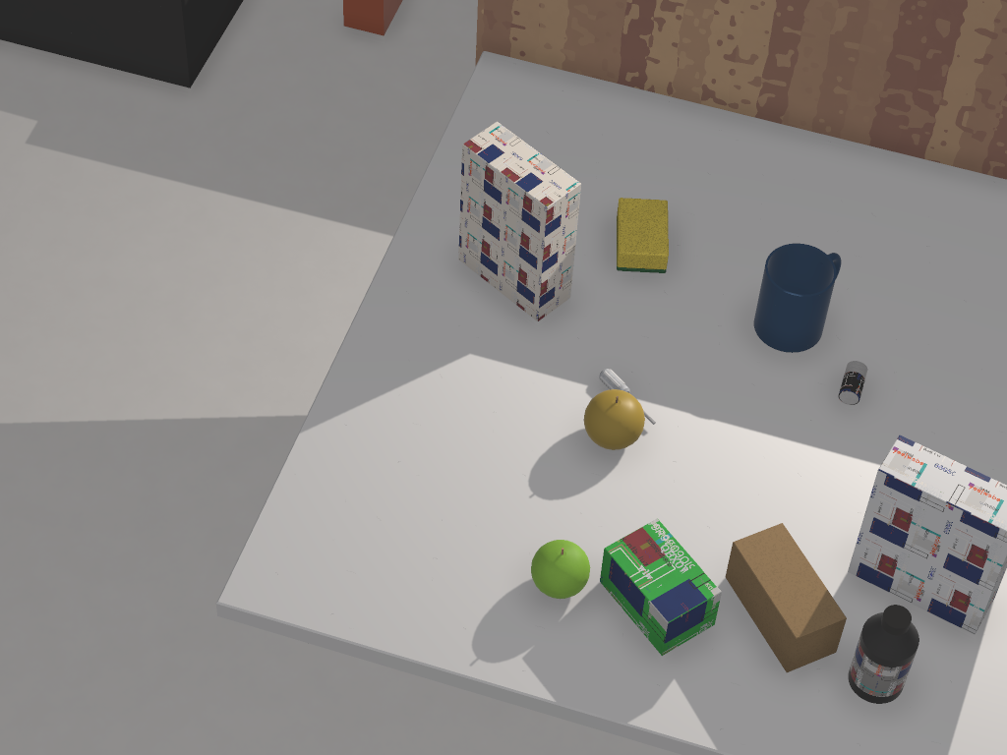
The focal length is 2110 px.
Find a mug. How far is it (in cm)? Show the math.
Position in the image: (795, 297)
Endpoints: (779, 350), (808, 245)
Size in the image = √((808 − 779)² + (350 − 245)²) = 109 px
Physical size ≈ 13.4 cm
Distance = focal length × physical size / size in the image = 2110 × 13.4 / 109 = 259.4 cm
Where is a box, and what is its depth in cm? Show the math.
Position in the image: (660, 586)
Endpoints: (620, 538), (700, 633)
Size in the image = √((700 − 620)² + (633 − 538)²) = 124 px
Physical size ≈ 13.6 cm
Distance = focal length × physical size / size in the image = 2110 × 13.6 / 124 = 231.4 cm
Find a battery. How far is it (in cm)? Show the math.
Position in the image: (853, 382)
Endpoints: (847, 403), (858, 362)
Size in the image = √((858 − 847)² + (403 − 362)²) = 42 px
Physical size ≈ 5.4 cm
Distance = focal length × physical size / size in the image = 2110 × 5.4 / 42 = 271.3 cm
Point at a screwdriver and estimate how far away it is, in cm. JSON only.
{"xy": [617, 384], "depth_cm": 253.8}
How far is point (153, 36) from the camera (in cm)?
398.5
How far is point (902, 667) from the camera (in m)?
2.241
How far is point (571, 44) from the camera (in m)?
2.868
